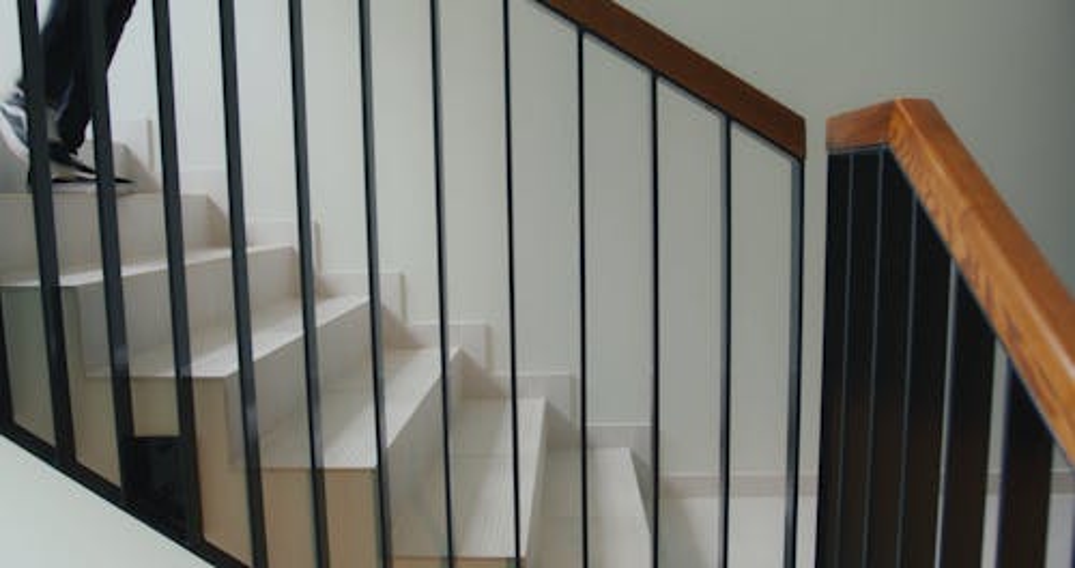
When you look at this photo, can you tell me which of the two, the surface at column 916, row 448 or the stair riser located at column 198, row 302, is positioned farther away from the camera that took it?
Answer: The stair riser located at column 198, row 302.
When you look at this photo, can you tell me which of the two, the shoe located at column 72, row 166 or the surface at column 1007, row 242, is positioned farther away from the camera that took it?
Answer: The shoe located at column 72, row 166.
When you look at this photo, can you tell me which of the two, the stair step located at column 224, row 347 or the surface at column 964, row 414, is positioned farther away from the camera that took it?
Answer: The stair step located at column 224, row 347.
depth from camera for the surface at column 164, row 489
Answer: Approx. 2.23 m.
how far away is the shoe located at column 72, row 166 from the stair step located at column 224, row 347
Answer: Approx. 0.81 m.
